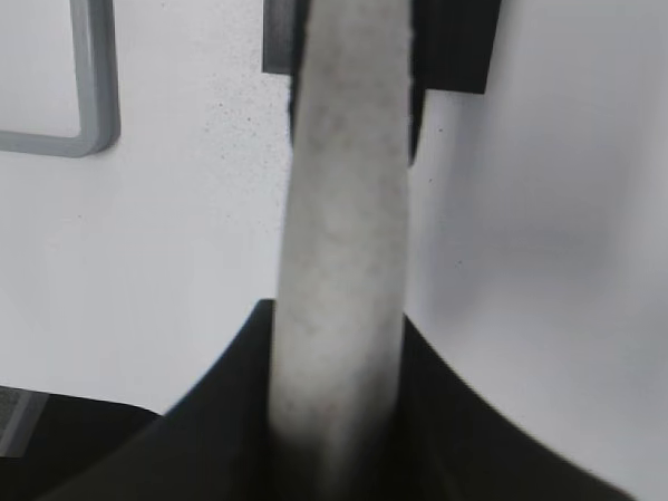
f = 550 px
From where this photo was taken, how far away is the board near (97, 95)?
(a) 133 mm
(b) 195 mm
(b) 195 mm
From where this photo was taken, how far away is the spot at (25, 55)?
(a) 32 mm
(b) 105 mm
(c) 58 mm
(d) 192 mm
(d) 192 mm
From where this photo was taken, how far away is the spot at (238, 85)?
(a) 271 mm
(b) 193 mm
(b) 193 mm
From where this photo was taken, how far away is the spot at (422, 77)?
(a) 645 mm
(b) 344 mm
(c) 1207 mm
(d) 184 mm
(d) 184 mm
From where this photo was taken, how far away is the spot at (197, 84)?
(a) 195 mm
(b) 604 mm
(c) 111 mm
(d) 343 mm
(a) 195 mm
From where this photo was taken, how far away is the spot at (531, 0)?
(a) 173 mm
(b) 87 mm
(a) 173 mm
